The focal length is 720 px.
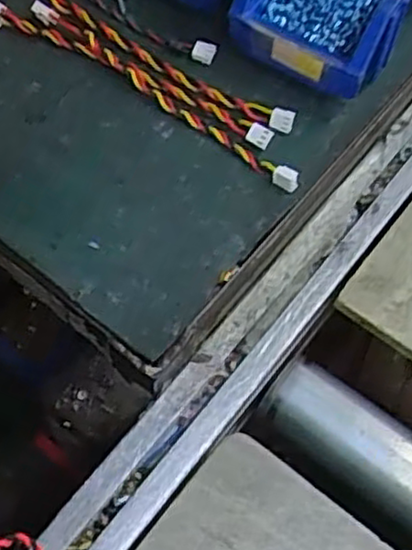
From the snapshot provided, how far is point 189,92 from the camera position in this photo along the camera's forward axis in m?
0.500

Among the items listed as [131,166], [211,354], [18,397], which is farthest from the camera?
[18,397]

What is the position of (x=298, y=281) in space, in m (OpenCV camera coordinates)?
(0.059, 0.004, 0.462)

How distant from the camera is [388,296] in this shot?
0.456 meters

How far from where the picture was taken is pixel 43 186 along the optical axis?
0.467 m

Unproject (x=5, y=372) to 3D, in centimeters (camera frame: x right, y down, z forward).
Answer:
(-22.6, 11.0, 81.1)

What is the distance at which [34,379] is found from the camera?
2.666 ft

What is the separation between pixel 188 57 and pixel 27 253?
197 mm

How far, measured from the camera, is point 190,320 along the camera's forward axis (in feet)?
1.370

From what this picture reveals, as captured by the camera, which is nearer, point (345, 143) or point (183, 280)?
point (183, 280)

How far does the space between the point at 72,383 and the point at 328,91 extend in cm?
45.8

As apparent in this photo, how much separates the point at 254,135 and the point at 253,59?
0.056 m

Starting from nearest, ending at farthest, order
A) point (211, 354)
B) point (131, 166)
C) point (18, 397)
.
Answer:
1. point (211, 354)
2. point (131, 166)
3. point (18, 397)

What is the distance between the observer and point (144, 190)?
469mm

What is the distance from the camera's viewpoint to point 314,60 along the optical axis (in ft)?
1.568

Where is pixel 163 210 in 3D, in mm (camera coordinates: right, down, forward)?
(-28, -42, 463)

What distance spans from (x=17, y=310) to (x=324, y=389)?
460 mm

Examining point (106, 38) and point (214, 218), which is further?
point (106, 38)

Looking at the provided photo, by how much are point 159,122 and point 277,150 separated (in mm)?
84

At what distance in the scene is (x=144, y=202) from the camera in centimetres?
46.4

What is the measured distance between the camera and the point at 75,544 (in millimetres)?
393

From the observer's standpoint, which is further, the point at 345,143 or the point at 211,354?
the point at 345,143

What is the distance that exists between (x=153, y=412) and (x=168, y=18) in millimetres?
296
